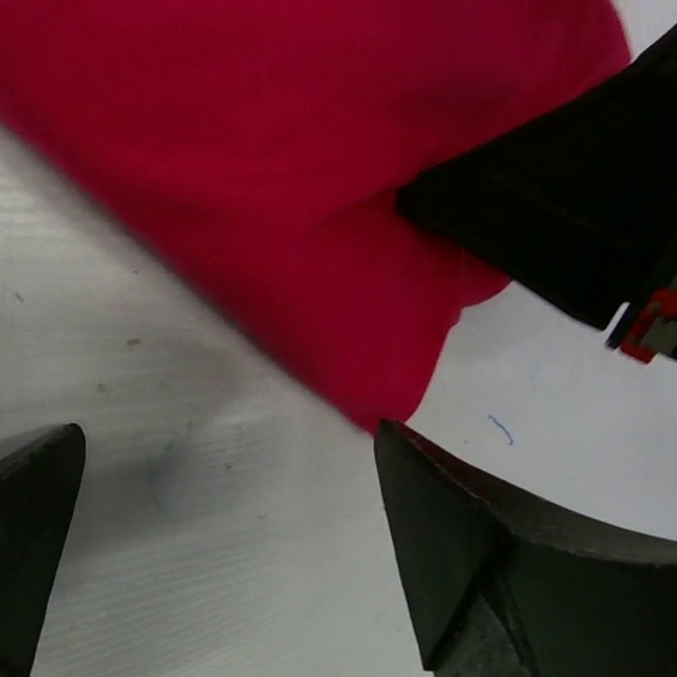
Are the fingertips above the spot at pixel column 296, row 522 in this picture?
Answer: yes
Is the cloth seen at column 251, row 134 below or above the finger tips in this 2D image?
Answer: above
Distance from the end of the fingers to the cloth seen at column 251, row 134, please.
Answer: roughly 86 mm
